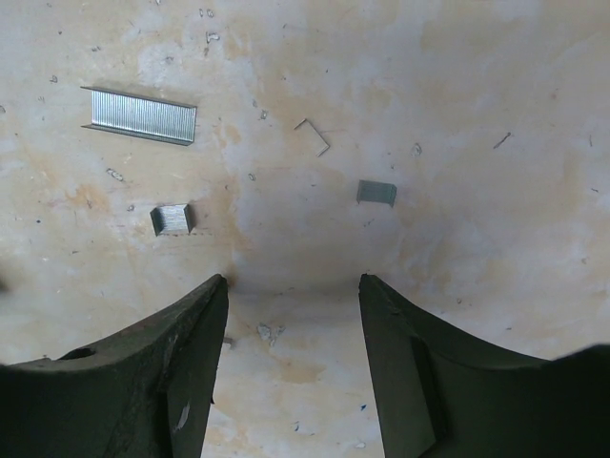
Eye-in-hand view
Distance of the spot at pixel (259,290) from the lens in mm?
153

What is the distance between the spot at pixel (117,141) and the spot at pixel (315,154), measured point to point in mm?
69

Depth of the spot at pixel (358,150) from the viewer in mm?
132

